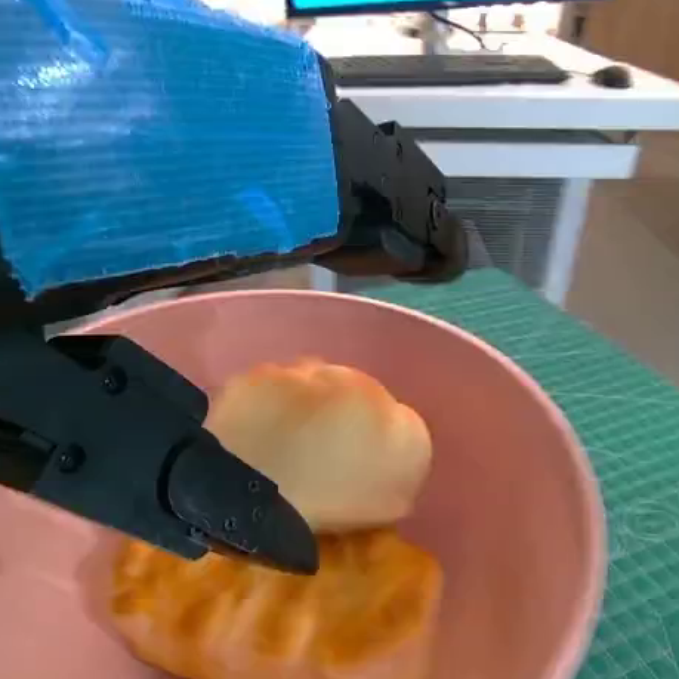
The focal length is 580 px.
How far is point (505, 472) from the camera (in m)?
0.200
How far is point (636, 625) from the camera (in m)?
0.218
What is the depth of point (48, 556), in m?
0.196
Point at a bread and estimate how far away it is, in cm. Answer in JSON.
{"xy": [232, 626], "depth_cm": 16.5}
